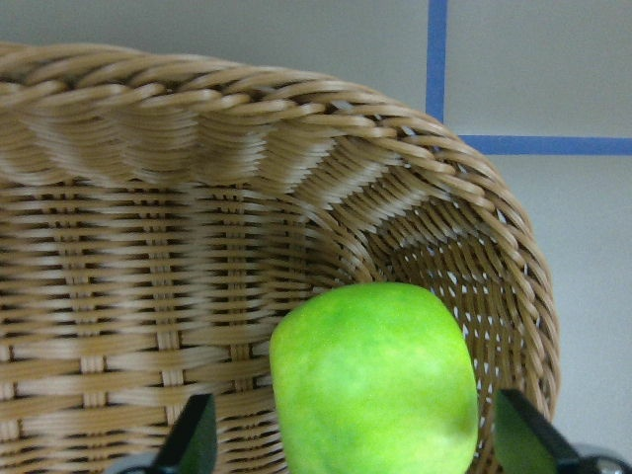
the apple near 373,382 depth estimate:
15 centimetres
